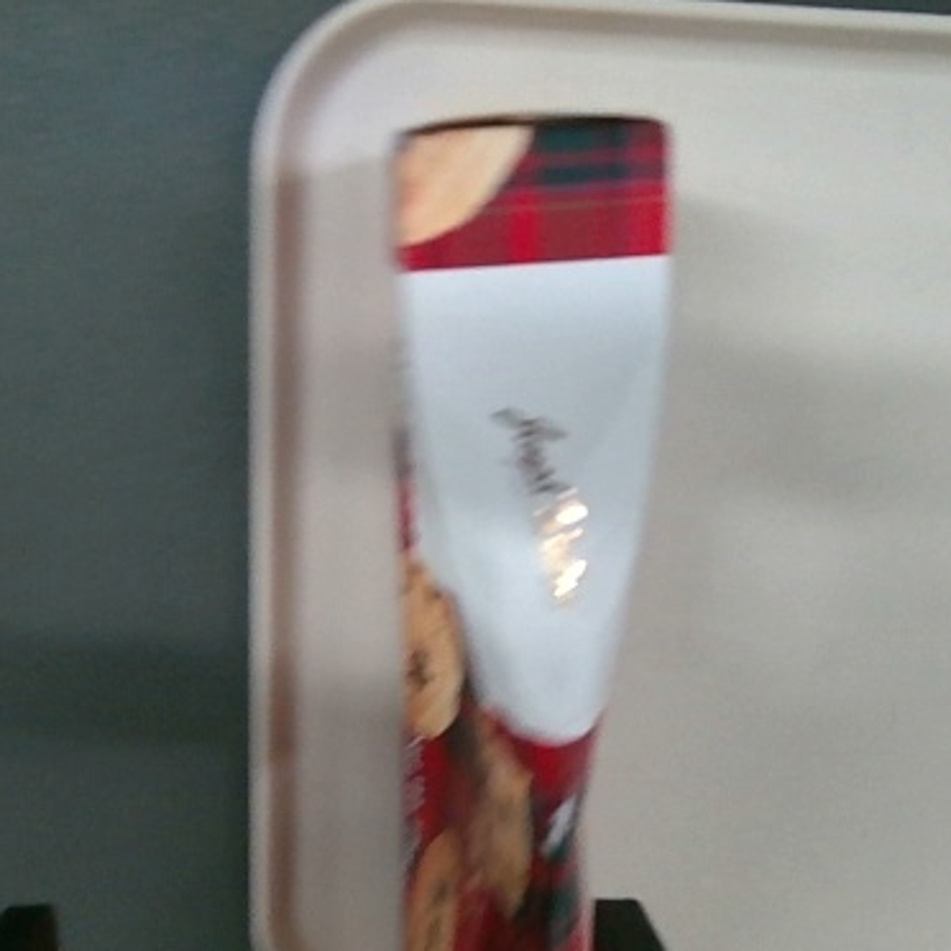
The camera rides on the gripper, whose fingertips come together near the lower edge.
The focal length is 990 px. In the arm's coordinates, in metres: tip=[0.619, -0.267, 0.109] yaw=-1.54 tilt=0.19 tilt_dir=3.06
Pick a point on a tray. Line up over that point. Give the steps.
Tray: at (898, 793)
Where the gripper would land: (349, 651)
Gap right in the image ≈ 0.154 m
Gap up in the image ≈ -0.045 m
Image right, in the arm's axes = (cos(yaw), sin(yaw)) = (cos(-1.54), sin(-1.54)) = (0.031, -1.000)
Image up, in the arm's axes = (-sin(yaw), cos(yaw)) = (1.000, 0.031)
Move = gap right · image right + gap up · image up = 0.154 · (0.031, -1.000) + (-0.045) · (1.000, 0.031) = (-0.040, -0.155) m
New position = tip + move = (0.619, -0.267) + (-0.040, -0.155) = (0.579, -0.422) m
Distance to move = √((-0.040)² + (-0.155)²) = 0.160 m
Lined up before the move (within 0.02 m)? 0.160 ≥ 0.02, so no
